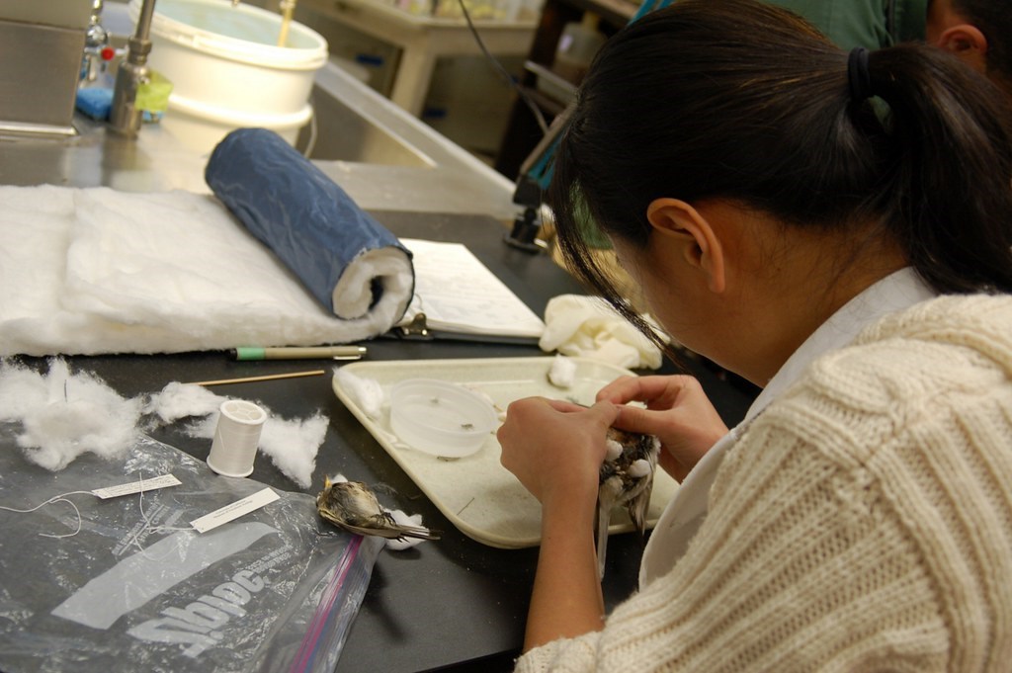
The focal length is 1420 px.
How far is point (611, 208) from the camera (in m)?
1.129
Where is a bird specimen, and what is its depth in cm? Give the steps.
Location: (625, 481)
Edges: (601, 576), (637, 432)
Size in the image = sqrt((637 - 601)^2 + (576 - 432)^2) = 148 px
Physical size ≈ 13.3 cm
Distance from the camera = focal length * physical size / size in the image = 1420 * 13.3 / 148 = 127.6 cm
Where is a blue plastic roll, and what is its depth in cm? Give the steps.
Location: (311, 225)
Edges: (220, 142), (403, 310)
Size in the image = sqrt((403 - 220)^2 + (310 - 142)^2) = 248 px
Physical size ≈ 25.7 cm
Distance from the camera = focal length * physical size / size in the image = 1420 * 25.7 / 248 = 147.2 cm
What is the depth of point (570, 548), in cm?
116.6
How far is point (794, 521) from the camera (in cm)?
95.3
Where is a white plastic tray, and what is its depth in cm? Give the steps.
Location: (481, 469)
Edges: (333, 384), (661, 509)
Size in the image = sqrt((661 - 333)^2 + (509 - 384)^2) = 351 px
Physical size ≈ 31.9 cm
Distance from the camera = focal length * physical size / size in the image = 1420 * 31.9 / 351 = 129.1 cm
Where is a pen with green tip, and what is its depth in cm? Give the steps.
Location: (299, 353)
Edges: (228, 351), (365, 352)
Size in the image = sqrt((365 - 228)^2 + (352 - 351)^2) = 137 px
Physical size ≈ 13.3 cm
Distance from the camera = focal length * physical size / size in the image = 1420 * 13.3 / 137 = 137.9 cm
